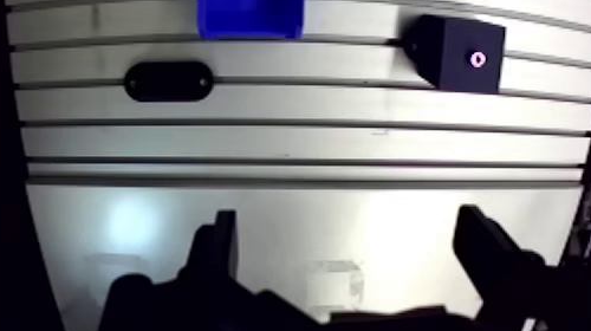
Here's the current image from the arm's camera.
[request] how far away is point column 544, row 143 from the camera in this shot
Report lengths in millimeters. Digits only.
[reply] 567
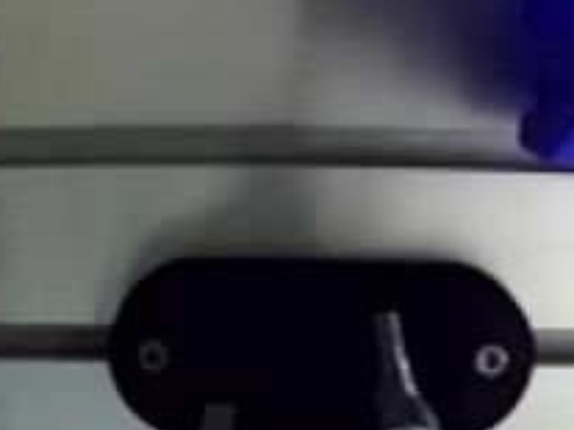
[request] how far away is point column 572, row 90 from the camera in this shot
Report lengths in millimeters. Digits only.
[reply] 198
